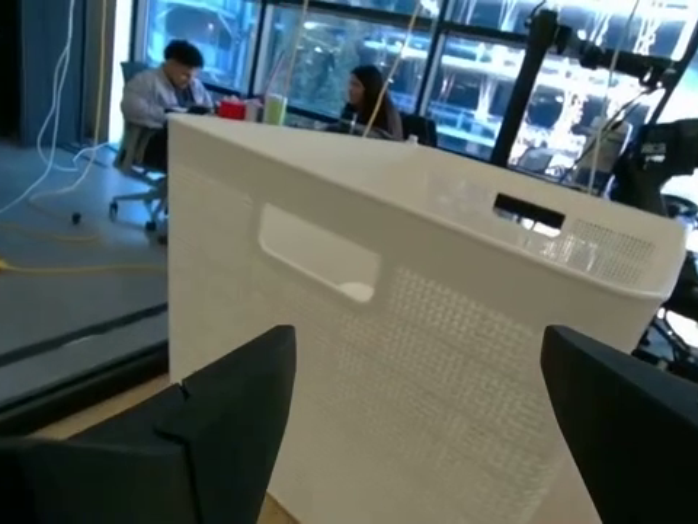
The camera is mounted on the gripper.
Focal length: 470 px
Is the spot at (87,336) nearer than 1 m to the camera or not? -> no
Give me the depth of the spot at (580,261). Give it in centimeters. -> about 47.9 cm
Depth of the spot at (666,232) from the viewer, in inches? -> about 16.9 in
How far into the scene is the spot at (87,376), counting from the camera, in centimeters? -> about 35.6 cm
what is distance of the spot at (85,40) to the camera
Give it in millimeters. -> about 3833 mm
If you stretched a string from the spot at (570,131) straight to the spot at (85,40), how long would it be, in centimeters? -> about 377.2 cm
